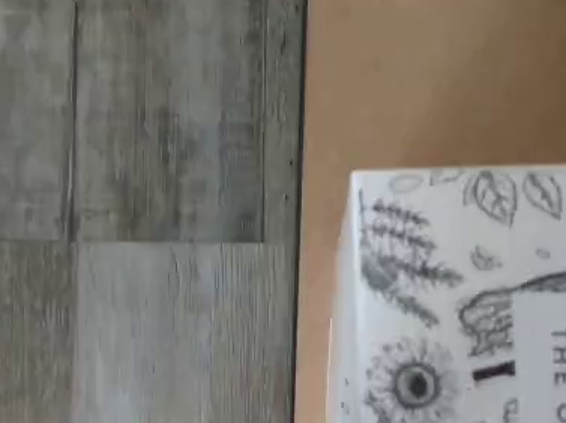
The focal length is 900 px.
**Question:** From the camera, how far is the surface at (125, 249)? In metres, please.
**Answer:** 0.406

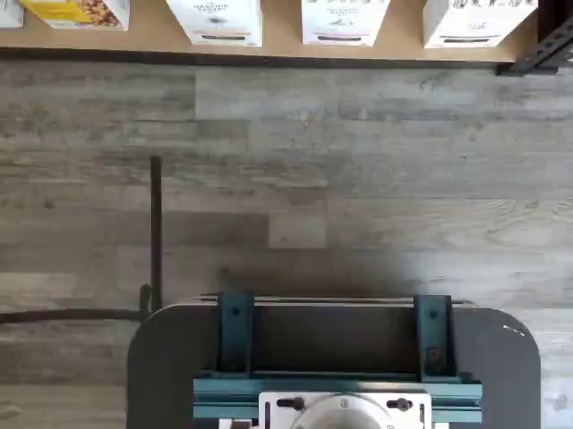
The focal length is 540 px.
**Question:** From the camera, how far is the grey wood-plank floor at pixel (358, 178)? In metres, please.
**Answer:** 0.989

